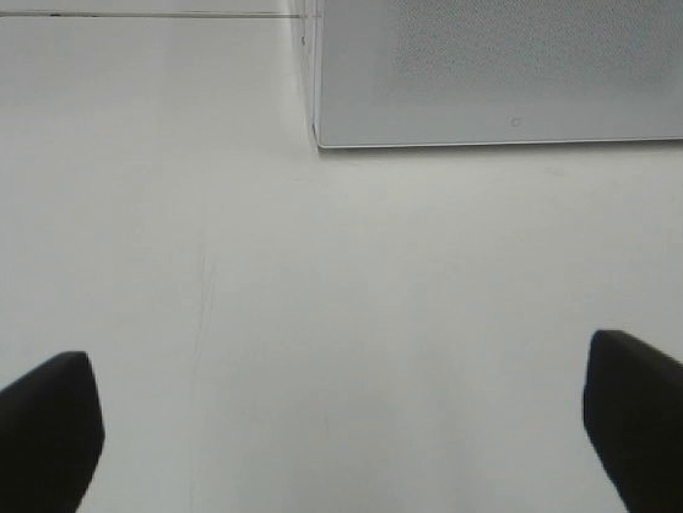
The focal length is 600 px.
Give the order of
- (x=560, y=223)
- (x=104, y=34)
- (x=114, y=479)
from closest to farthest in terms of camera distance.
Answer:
(x=114, y=479)
(x=560, y=223)
(x=104, y=34)

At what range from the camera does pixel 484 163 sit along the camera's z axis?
0.54 m

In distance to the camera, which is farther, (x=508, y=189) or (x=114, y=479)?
(x=508, y=189)

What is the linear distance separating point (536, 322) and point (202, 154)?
12.29 inches

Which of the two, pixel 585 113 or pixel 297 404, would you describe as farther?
pixel 585 113

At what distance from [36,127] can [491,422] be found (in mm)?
459

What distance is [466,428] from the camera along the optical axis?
38.5 cm

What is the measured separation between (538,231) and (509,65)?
0.14m

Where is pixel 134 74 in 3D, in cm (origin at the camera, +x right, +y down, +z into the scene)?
(-20.7, -18.3, 60.6)

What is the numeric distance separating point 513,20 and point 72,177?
37.4 cm

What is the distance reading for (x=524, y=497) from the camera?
360 mm

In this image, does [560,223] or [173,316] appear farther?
[560,223]

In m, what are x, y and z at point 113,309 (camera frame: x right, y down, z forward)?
(-0.159, 0.037, 0.427)

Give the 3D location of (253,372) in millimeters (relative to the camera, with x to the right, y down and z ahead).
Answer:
(-58, 76, 402)

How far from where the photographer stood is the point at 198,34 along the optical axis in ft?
2.16

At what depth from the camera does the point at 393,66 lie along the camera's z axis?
46.8 cm

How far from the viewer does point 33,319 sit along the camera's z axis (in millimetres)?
419

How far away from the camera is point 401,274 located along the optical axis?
46.0cm

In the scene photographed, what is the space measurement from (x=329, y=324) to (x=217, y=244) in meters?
0.11

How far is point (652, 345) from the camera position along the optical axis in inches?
16.91

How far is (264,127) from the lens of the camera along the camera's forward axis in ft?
1.85

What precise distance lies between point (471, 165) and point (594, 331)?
0.603 feet

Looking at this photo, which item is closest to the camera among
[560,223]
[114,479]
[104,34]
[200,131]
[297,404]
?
[114,479]
